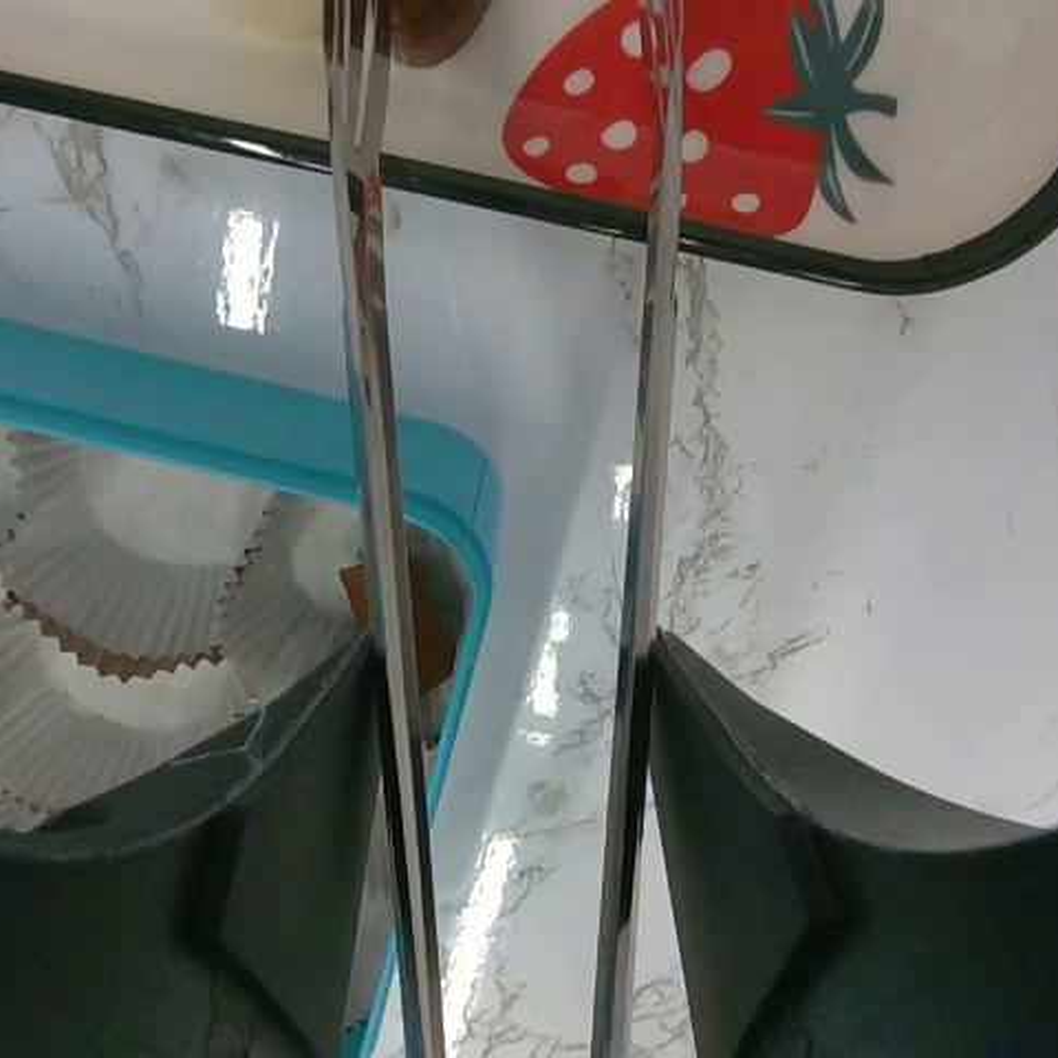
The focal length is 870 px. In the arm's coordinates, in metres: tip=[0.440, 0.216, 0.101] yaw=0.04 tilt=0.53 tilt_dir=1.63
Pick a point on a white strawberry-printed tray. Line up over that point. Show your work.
White strawberry-printed tray: at (876, 133)
Where the gripper would land: (517, 501)
Offset right in the image ≈ 0.082 m
Offset up in the image ≈ 0.090 m
Image right, in the arm's axes = (cos(yaw), sin(yaw)) = (cos(0.04), sin(0.04)) = (0.999, 0.040)
Image up, in the arm's axes = (-sin(yaw), cos(yaw)) = (-0.040, 0.999)
Move = offset right · image right + offset up · image up = 0.082 · (0.999, 0.040) + 0.090 · (-0.040, 0.999) = (0.078, 0.093) m
Target = tip + move = (0.440, 0.216) + (0.078, 0.093) = (0.518, 0.309) m
Length of the move = √(0.078² + 0.093²) = 0.121 m
Lined up to begin with (within 0.02 m)? 0.121 ≥ 0.02, so no
